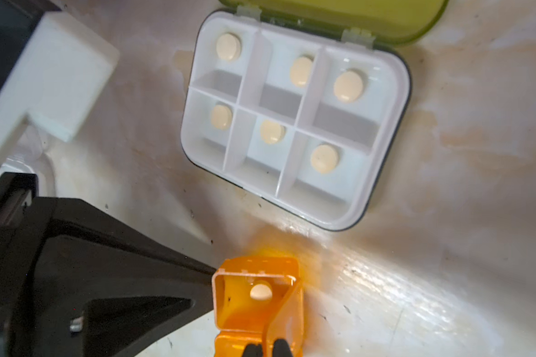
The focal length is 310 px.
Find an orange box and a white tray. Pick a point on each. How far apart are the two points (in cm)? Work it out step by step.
Orange box: pixel (254, 318), depth ≈ 14.2 cm
White tray: pixel (247, 83), depth ≈ 13.3 cm
Difference across the image ≈ 9.8 cm
Depth difference = 14.2 − 13.3 = 0.9 cm
Total distance = √(difference across the image² + depth difference²) = √(9.8² + 0.9²) = 9.8 cm
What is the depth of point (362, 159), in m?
0.13
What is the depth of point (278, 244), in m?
0.16
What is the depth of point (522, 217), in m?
0.11
